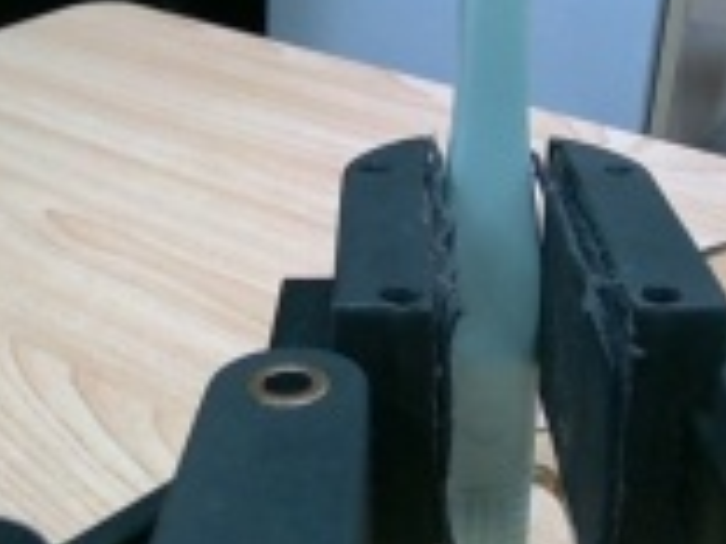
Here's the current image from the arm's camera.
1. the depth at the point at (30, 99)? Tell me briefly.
The point at (30, 99) lies at roughly 43.2 cm from the camera.
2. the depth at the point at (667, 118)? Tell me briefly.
The point at (667, 118) lies at roughly 153.2 cm from the camera.
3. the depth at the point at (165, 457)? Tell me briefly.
The point at (165, 457) lies at roughly 25.1 cm from the camera.
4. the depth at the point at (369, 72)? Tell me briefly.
The point at (369, 72) lies at roughly 47.2 cm from the camera.
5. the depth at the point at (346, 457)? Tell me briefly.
The point at (346, 457) lies at roughly 6.6 cm from the camera.
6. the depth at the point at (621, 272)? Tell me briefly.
The point at (621, 272) lies at roughly 7.9 cm from the camera.
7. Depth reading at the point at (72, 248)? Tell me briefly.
Along the camera's viewing axis, the point at (72, 248) is 33.1 cm out.
